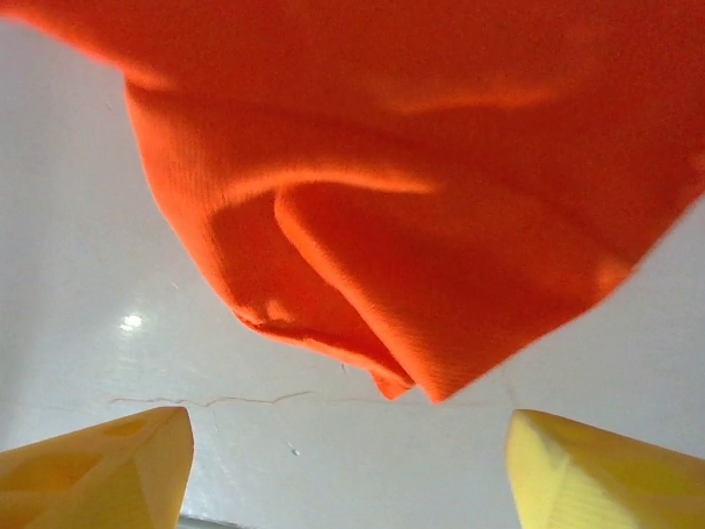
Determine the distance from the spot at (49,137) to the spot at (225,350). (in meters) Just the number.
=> 0.103
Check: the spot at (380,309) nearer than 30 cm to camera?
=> yes
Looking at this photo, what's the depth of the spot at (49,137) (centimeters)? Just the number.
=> 16.4
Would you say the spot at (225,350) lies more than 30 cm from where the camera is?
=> no
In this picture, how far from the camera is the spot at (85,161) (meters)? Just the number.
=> 0.165
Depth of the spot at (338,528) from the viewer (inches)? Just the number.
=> 8.2
